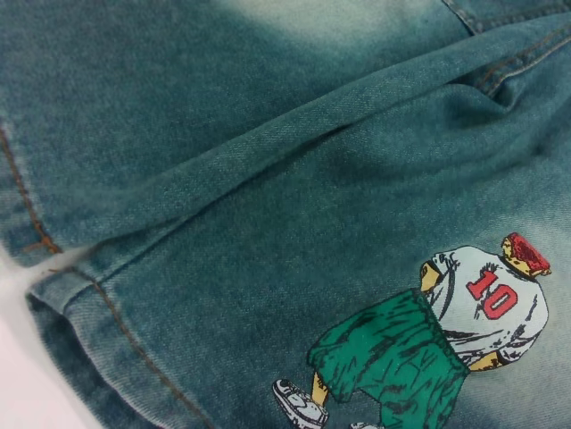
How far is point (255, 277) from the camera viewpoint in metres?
0.23

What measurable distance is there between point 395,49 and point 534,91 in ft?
0.26

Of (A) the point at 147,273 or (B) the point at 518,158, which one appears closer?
(A) the point at 147,273

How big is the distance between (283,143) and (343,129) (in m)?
0.03

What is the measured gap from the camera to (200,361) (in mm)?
209

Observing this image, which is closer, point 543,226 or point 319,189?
point 319,189

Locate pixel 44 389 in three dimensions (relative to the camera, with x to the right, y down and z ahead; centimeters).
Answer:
(-8.1, 5.9, 18.9)

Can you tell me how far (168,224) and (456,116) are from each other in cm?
16.0

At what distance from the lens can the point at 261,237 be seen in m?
0.23

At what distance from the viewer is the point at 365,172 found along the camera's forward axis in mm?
259

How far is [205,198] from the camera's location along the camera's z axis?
0.741 ft

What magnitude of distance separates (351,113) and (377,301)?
0.09 meters

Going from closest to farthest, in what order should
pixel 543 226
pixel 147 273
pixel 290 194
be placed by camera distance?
pixel 147 273 < pixel 290 194 < pixel 543 226

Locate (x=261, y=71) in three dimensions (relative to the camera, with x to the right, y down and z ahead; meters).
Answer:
(-0.009, -0.071, 0.267)

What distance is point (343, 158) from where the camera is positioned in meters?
0.25

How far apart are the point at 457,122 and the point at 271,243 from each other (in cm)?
12.3

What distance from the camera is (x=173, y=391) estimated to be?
0.663ft

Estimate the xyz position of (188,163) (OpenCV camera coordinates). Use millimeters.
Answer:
(-38, -23, 226)

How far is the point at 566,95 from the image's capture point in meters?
0.31

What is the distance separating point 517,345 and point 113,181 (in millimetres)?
197

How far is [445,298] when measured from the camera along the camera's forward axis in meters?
0.25

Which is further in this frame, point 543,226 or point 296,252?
point 543,226

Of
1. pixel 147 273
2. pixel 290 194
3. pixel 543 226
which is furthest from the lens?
pixel 543 226
